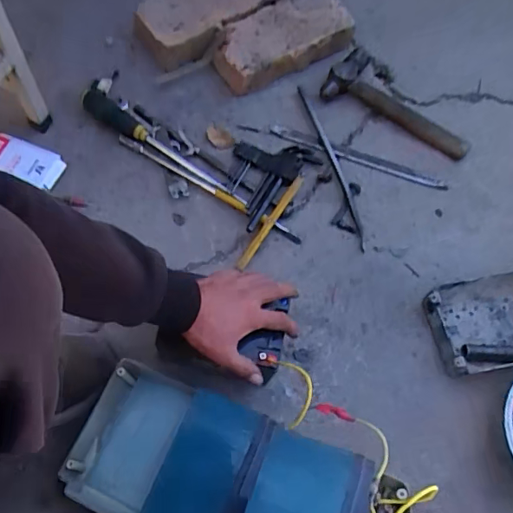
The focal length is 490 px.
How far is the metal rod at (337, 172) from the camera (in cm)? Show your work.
Endpoints: (299, 85), (365, 249)
Physical span ≈ 27.6 cm
Apparent span = √((365 − 299)² + (249 − 85)²) = 177 px
Distance = focal length × physical span ÷ apparent span = 490 × 27.6 ÷ 177 = 76.4 cm
